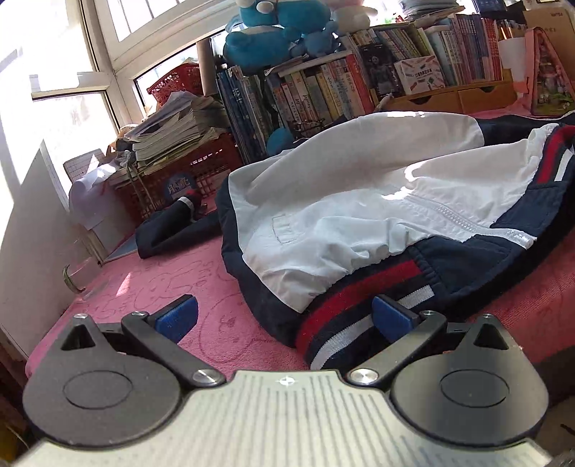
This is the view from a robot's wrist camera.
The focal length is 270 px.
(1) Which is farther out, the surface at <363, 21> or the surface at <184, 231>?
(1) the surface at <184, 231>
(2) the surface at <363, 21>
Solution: 2
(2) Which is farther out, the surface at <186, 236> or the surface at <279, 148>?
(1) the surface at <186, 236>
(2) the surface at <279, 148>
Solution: 2
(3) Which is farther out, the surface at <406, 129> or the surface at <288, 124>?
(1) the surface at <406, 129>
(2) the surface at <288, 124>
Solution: 2
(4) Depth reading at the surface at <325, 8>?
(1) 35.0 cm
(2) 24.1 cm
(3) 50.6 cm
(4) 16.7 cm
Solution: 3
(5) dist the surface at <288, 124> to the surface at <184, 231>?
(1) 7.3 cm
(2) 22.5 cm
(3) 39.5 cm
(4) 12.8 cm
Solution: 3
